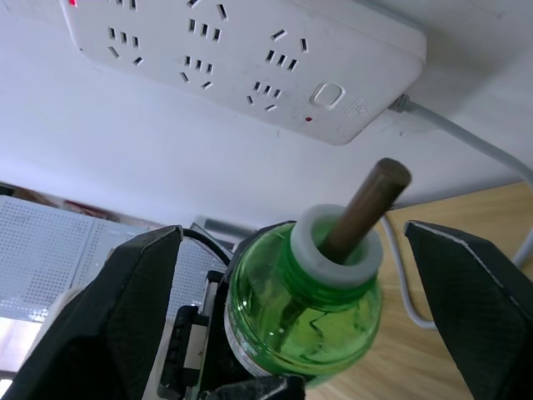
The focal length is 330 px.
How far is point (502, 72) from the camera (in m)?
0.189
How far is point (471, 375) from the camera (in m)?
0.073
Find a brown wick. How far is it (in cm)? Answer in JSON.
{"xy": [366, 209], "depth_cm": 6.9}
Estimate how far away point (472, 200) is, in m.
0.357
